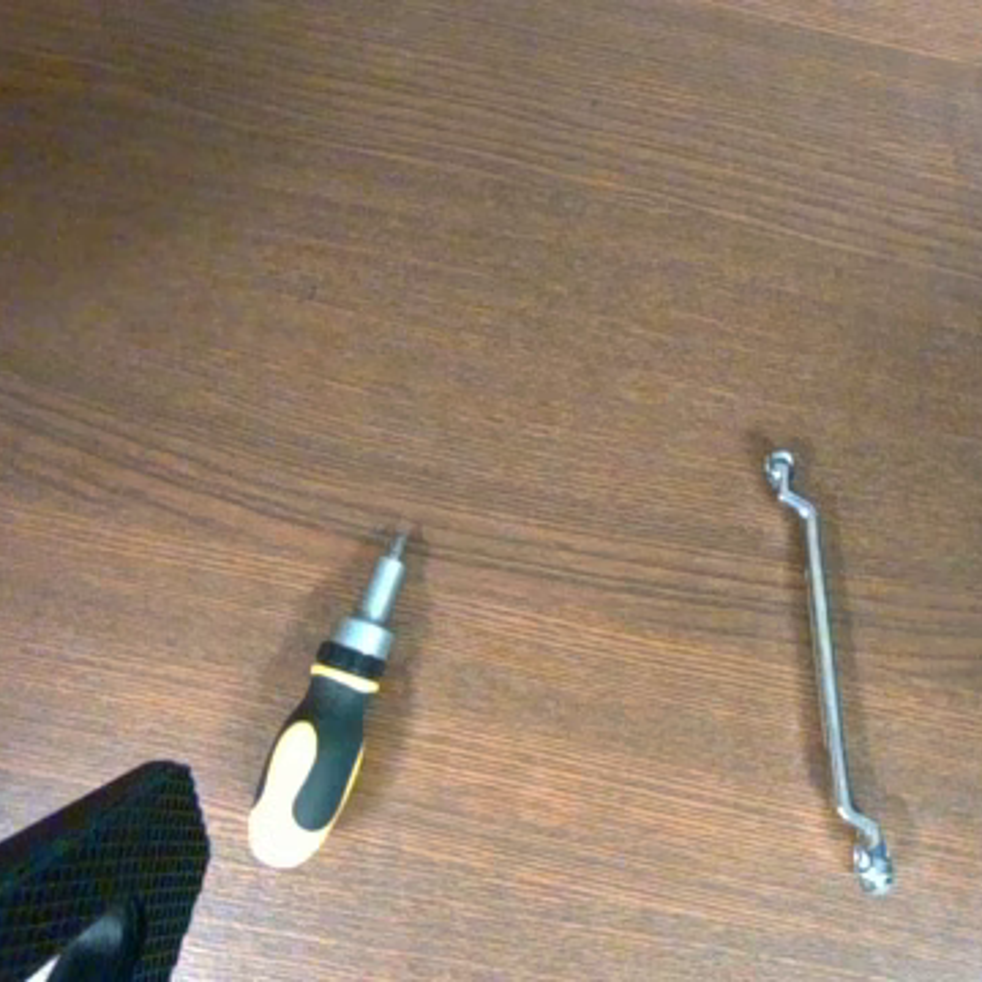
Compared to the silver wrench at (778, 465), does the screwdriver at (317, 746) lie to the left or the right in this wrist-camera image?
[a] left [b] right
-> a
Assuming the screwdriver at (317, 746) stays put, should the silver wrench at (778, 465) be carried down or up in the picture to reach it?
[a] down [b] up
-> a
Will moving the gripper forward by 6 centimeters overshoot the screwdriver at (317, 746) at the fingertips?
[a] Yes [b] No
-> b
